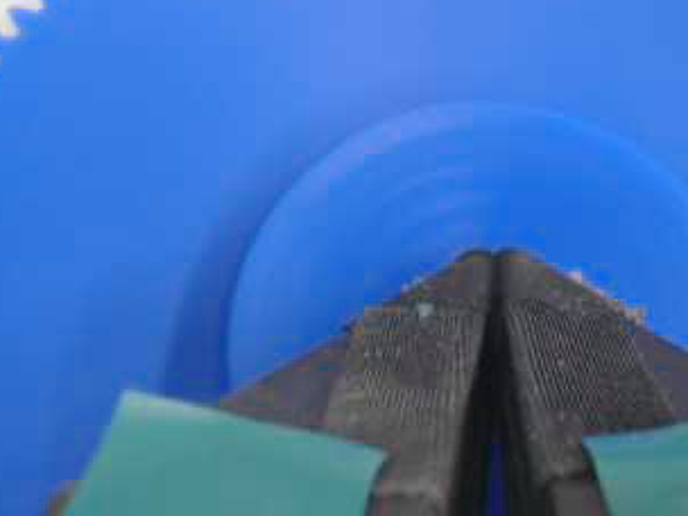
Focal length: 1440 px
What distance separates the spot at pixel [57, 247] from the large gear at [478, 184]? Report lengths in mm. 46
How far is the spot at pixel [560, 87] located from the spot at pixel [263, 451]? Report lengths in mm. 84
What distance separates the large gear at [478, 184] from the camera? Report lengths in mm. 157
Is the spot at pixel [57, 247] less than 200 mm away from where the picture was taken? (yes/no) yes
